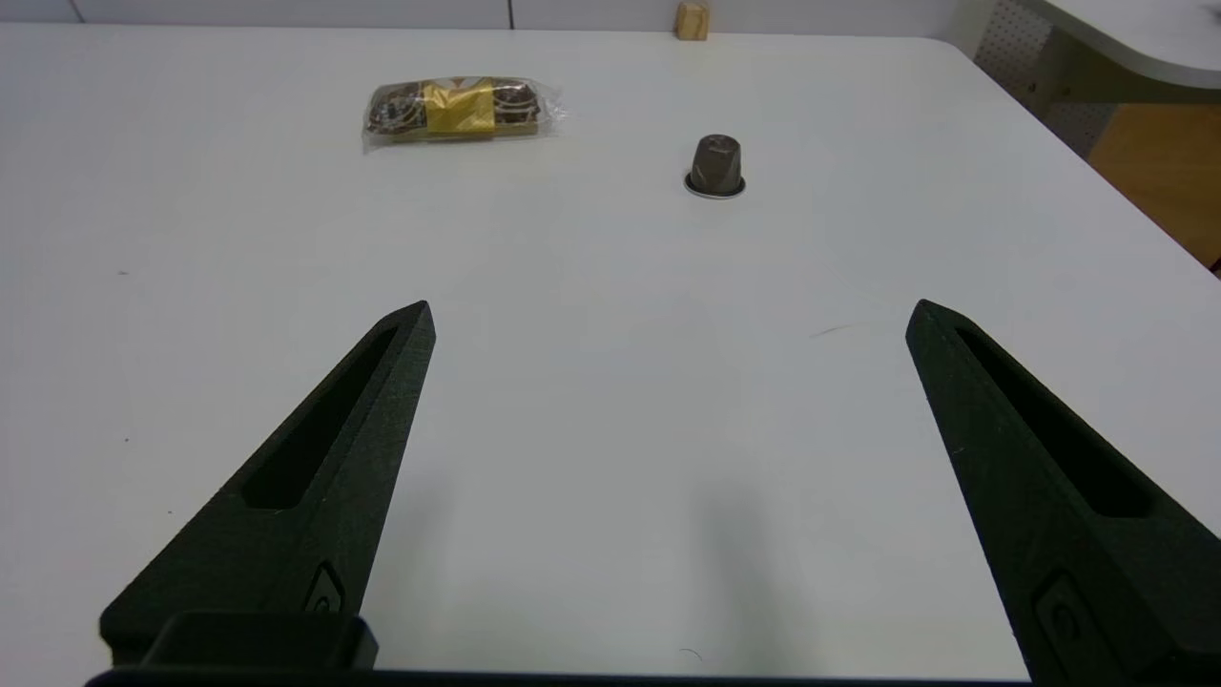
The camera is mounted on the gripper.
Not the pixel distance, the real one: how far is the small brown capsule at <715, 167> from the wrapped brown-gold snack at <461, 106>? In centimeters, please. 16.4
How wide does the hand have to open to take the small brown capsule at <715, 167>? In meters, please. 0.028
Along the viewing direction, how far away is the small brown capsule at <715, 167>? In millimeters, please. 343
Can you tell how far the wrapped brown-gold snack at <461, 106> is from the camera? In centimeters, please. 38.2
